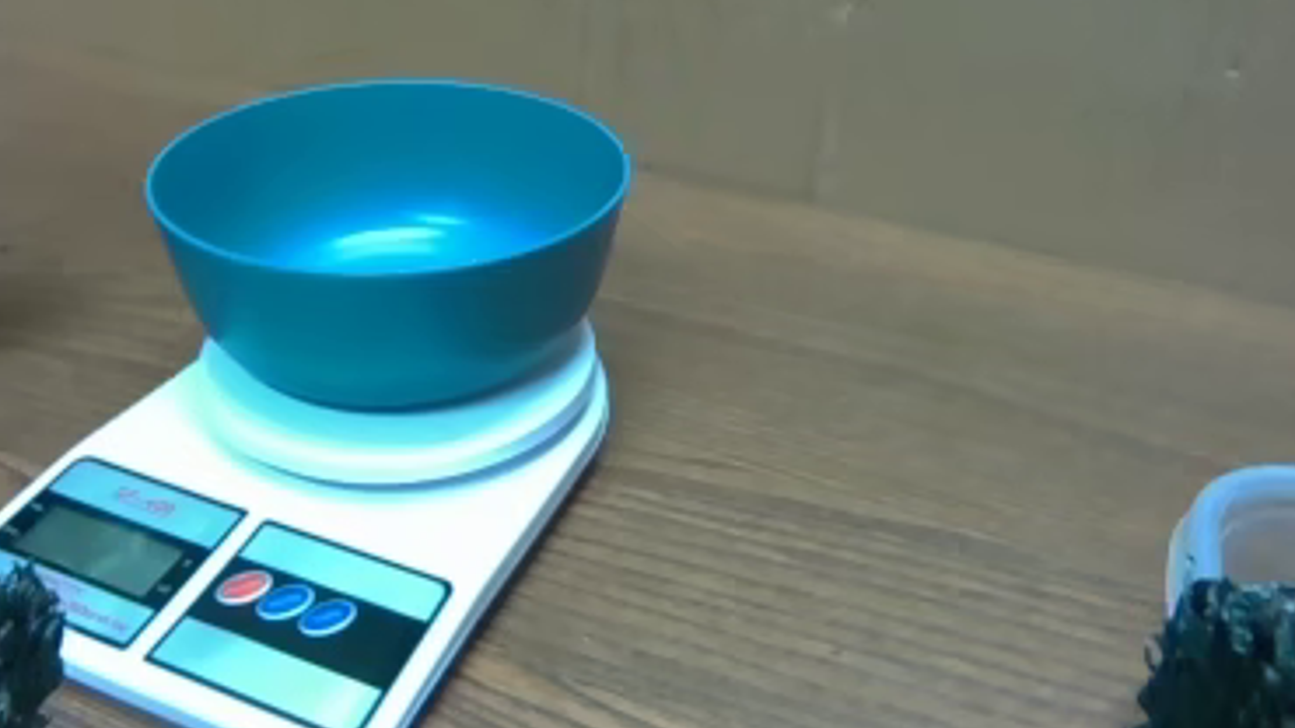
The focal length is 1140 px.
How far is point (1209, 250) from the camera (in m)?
0.574
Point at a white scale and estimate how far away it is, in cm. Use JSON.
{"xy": [278, 540], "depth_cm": 34.2}
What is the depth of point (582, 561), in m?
0.371
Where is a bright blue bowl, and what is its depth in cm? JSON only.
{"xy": [386, 211], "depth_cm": 47.7}
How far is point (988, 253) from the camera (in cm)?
60.0
